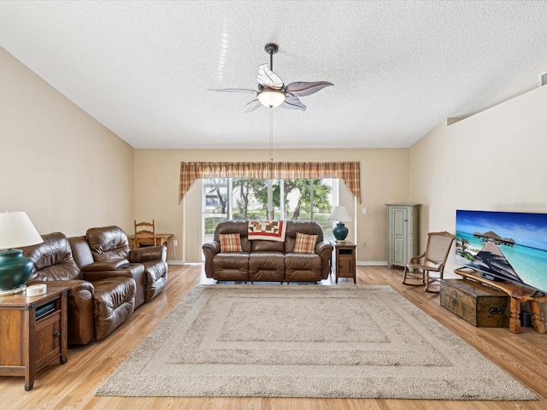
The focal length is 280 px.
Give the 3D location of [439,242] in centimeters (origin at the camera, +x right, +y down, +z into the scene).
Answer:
(259, 58, 441)

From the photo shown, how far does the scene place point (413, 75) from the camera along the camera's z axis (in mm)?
3436

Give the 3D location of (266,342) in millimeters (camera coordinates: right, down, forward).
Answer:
(-67, 1262, 2602)

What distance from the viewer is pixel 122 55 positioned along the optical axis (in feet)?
10.0

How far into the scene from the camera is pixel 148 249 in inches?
164

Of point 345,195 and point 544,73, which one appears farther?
point 345,195

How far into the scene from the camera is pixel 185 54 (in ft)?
9.96

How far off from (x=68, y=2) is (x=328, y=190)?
4956 millimetres

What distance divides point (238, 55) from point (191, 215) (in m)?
3.69

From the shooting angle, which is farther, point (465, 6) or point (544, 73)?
point (544, 73)

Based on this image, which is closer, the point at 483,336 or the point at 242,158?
the point at 483,336

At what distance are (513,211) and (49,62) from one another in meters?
5.42

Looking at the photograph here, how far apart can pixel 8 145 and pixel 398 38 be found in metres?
4.15

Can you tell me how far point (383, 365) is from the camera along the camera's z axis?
7.28ft

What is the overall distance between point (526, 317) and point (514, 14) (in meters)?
2.95

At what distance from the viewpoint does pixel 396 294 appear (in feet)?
13.0

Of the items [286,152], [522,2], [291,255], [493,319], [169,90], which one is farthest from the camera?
[286,152]

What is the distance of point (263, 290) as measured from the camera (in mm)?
4098

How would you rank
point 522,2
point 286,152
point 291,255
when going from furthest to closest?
point 286,152 > point 291,255 > point 522,2

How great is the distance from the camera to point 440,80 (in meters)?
3.53

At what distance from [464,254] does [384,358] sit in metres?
2.29

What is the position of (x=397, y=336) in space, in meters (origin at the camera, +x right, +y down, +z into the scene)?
(1.18, 1.25, 2.71)

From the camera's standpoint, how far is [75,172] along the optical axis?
4086 mm
